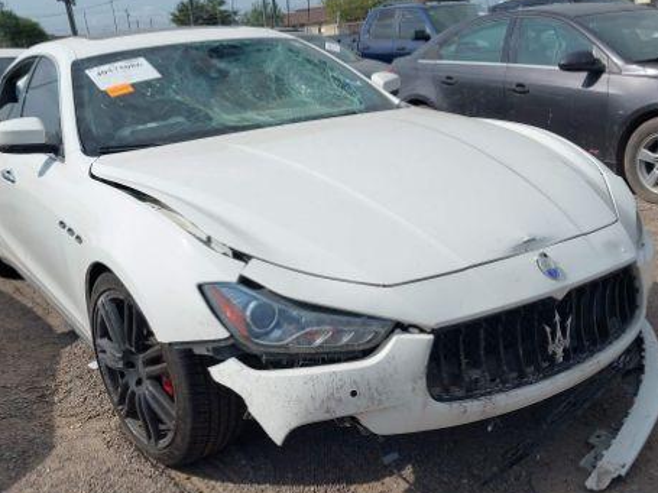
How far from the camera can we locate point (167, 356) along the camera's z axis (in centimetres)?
249

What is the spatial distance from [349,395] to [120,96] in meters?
1.93

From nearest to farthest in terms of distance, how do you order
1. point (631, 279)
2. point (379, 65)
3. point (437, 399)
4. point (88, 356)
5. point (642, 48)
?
point (437, 399), point (631, 279), point (88, 356), point (642, 48), point (379, 65)

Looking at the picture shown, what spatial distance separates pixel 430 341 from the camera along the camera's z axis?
2.23 m

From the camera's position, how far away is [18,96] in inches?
177

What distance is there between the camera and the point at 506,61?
283 inches

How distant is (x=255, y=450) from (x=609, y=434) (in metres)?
1.35

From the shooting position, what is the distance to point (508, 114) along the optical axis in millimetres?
7095

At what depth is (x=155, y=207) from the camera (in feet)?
8.85

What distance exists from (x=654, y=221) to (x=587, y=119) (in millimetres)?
1204

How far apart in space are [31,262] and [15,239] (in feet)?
0.98

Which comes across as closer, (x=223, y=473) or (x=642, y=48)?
(x=223, y=473)

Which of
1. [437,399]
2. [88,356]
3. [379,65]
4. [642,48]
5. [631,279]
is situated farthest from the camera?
[379,65]

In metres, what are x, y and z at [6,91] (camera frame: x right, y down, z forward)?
(-2.02, -0.97, 4.76)

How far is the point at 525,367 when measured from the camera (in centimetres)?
244

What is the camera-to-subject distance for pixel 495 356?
241cm

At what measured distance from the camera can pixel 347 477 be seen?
2.75 meters

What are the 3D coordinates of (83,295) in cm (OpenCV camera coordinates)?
(-102, 20, 313)

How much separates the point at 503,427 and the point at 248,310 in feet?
4.08

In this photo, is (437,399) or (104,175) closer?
(437,399)

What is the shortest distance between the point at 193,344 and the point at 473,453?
1160mm

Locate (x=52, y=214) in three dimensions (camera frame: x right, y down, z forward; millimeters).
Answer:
(-1212, -139, 3320)

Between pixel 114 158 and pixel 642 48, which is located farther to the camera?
pixel 642 48
